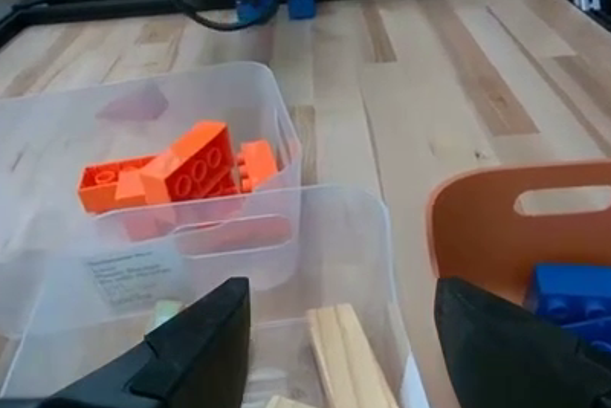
(1) Reading the picture upward from its lower edge, which comes last, the blue block located at <578, 292> or the orange brick located at <100, 178>?
Solution: The orange brick
(2) Assuming they are the same real size, which would fill more of this camera's frame, the blue block located at <578, 292> or the orange brick located at <100, 178>?
Solution: The blue block
(3) Is pulling the blue block located at <578, 292> to the left in the photo a way to move it away from the orange block located at <255, 158>?
Solution: No
(4) Suppose the blue block located at <578, 292> stays put and the orange brick located at <100, 178> gets nudged away from it. Seen from the camera, does the orange brick located at <100, 178> slide left or right?
Solution: Left
(5) Suppose the orange block located at <255, 158> stays put and the orange brick located at <100, 178> gets nudged toward it. Seen from the camera, does the orange brick located at <100, 178> slide left or right?
Solution: Right
